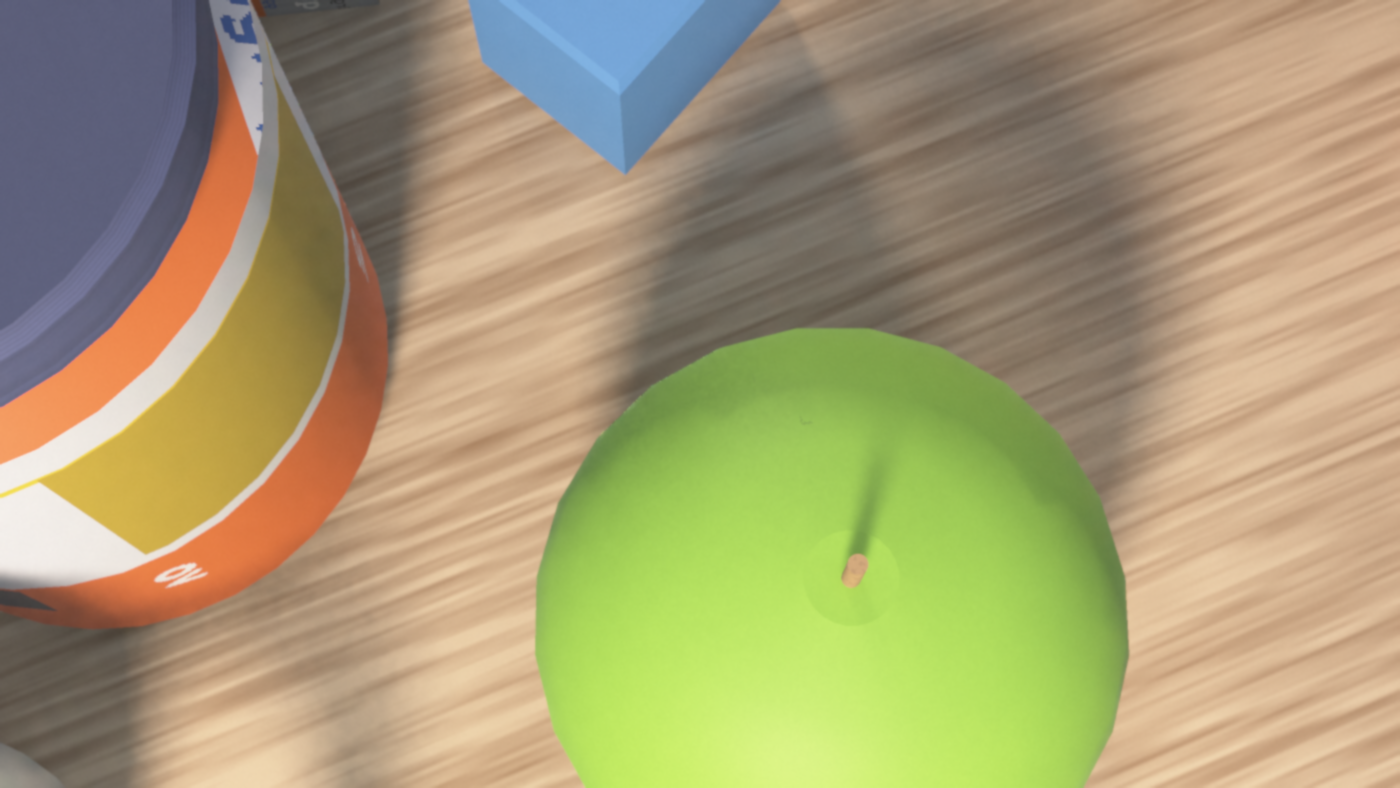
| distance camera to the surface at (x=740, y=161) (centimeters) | 35.2 |
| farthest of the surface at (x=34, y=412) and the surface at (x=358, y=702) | surface at (x=358, y=702) |
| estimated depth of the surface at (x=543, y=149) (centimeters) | 35.2 |
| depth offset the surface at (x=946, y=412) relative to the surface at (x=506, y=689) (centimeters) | -6.0 |
